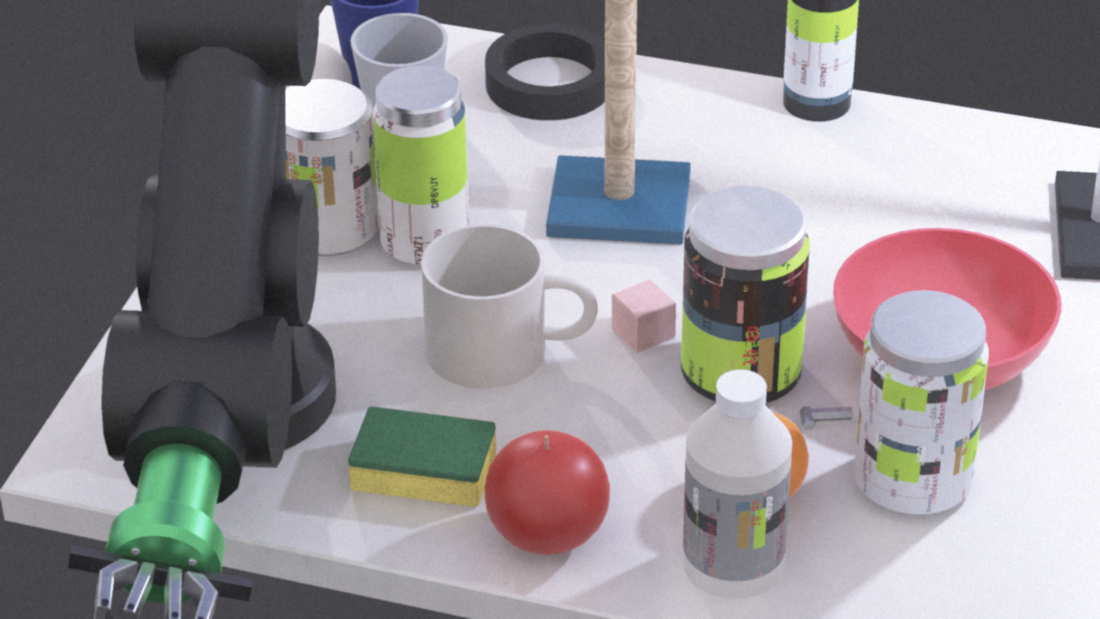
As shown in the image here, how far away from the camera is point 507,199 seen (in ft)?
6.825

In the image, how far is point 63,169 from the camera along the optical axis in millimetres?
3257

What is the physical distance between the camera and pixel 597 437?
186.9cm

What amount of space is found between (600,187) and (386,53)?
206mm

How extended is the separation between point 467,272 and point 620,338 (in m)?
0.116

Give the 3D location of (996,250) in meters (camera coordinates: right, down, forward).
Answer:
(0.312, -0.041, 1.948)

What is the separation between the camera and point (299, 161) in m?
1.973

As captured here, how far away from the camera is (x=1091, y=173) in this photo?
207.4 cm

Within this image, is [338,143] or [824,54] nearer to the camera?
[338,143]

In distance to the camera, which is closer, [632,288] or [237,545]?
[237,545]

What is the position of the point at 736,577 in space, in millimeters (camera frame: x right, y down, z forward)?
(116, 167, 1738)

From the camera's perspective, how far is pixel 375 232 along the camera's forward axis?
2.041 metres

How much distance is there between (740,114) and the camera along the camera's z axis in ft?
7.100

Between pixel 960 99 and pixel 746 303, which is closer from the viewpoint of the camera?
pixel 746 303

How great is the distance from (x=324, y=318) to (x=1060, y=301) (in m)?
0.512

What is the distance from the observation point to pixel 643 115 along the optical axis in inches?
85.18

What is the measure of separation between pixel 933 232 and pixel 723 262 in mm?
210

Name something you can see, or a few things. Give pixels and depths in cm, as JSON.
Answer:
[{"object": "cube", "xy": [643, 316], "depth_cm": 192.0}, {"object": "mug", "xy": [494, 324], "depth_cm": 187.5}]
